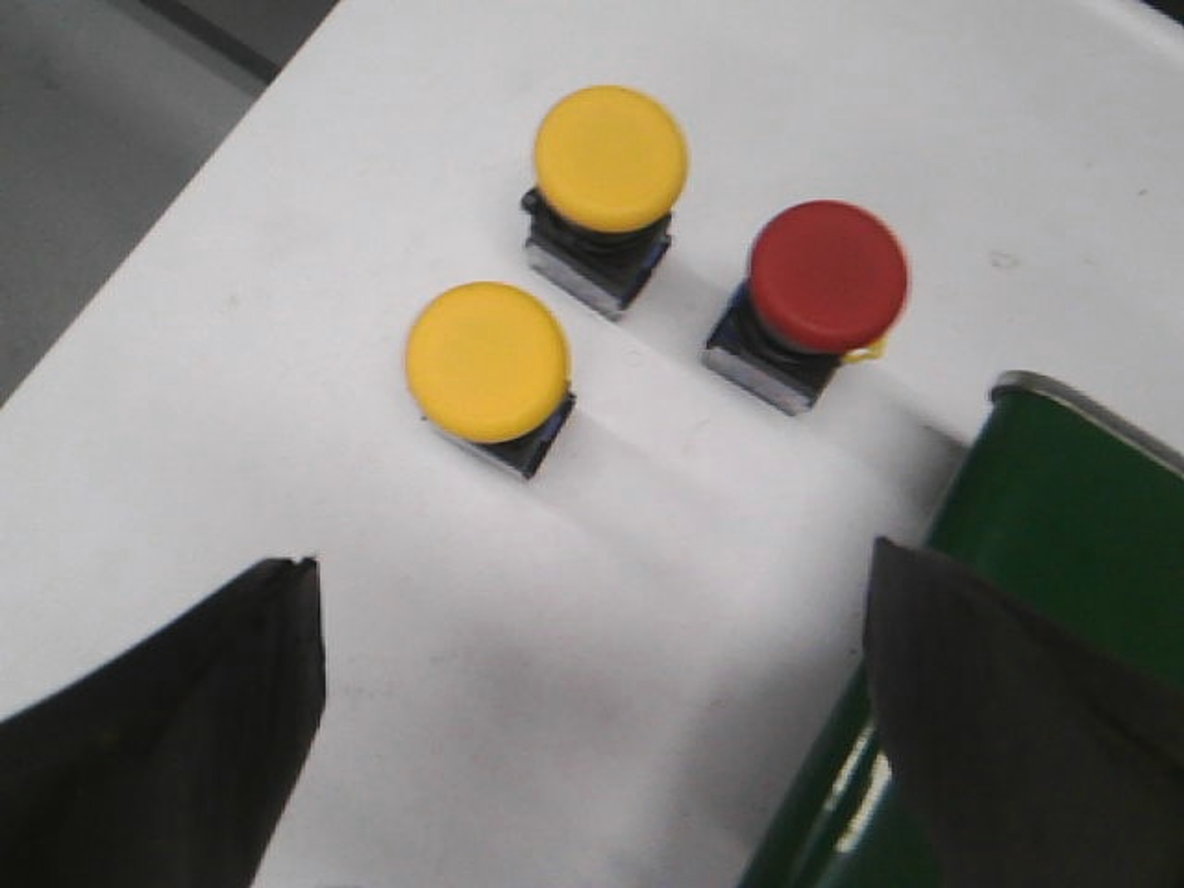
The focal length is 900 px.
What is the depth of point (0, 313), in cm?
106.9
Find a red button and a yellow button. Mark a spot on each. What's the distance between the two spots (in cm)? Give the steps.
Red button: pixel (827, 272), depth ≈ 21.7 cm
Yellow button: pixel (611, 148), depth ≈ 22.2 cm
Difference across the image ≈ 6.0 cm
Depth difference = 22.2 − 21.7 = 0.5 cm
Total distance = √(difference across the image² + depth difference²) = √(6.0² + 0.5²) = 6.0 cm
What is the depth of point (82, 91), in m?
1.133
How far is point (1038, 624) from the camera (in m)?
0.089
